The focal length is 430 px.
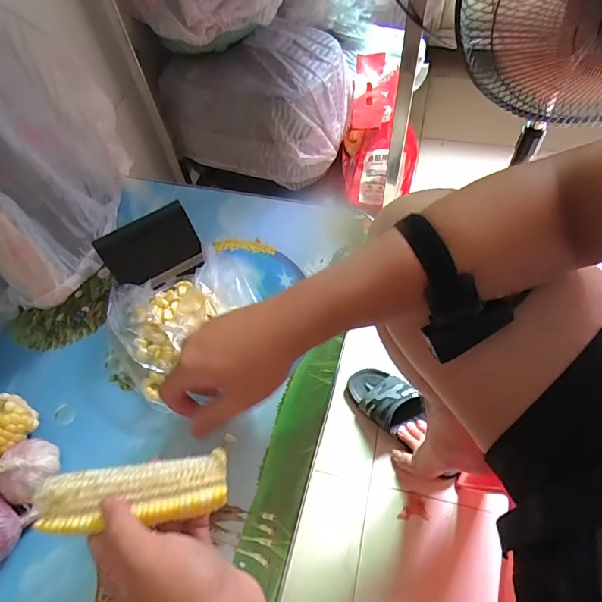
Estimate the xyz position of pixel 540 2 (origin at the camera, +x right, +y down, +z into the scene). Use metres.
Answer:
(0.237, -0.295, 0.422)

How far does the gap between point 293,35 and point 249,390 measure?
0.79m

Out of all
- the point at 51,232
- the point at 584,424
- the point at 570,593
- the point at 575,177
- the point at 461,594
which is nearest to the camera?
the point at 575,177

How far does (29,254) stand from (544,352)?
46.3 cm

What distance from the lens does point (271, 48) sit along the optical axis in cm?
78.8

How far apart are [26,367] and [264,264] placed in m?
0.27

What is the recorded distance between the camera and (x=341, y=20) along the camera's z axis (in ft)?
3.46

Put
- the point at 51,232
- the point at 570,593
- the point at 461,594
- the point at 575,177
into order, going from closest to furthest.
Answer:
the point at 575,177, the point at 570,593, the point at 51,232, the point at 461,594

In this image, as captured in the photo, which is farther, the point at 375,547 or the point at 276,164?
the point at 276,164

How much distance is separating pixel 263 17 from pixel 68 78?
44.9cm

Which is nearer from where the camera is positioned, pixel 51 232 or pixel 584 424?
pixel 584 424

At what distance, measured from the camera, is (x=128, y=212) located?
56.8 cm

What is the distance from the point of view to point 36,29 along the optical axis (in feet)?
1.39

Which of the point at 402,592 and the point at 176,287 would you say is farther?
the point at 402,592

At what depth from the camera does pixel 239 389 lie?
32.0 centimetres

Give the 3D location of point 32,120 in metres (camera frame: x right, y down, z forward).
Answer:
(-0.262, -0.176, 0.417)

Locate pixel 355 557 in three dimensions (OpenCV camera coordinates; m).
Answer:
(0.096, 0.454, 0.754)

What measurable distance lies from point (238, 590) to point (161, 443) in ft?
0.55

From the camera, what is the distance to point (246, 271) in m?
0.49

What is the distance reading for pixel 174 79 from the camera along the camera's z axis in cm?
81.9

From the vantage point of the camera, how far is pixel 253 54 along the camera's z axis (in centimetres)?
79.1

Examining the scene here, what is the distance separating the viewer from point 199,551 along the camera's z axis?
0.26 m

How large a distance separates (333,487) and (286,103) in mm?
725
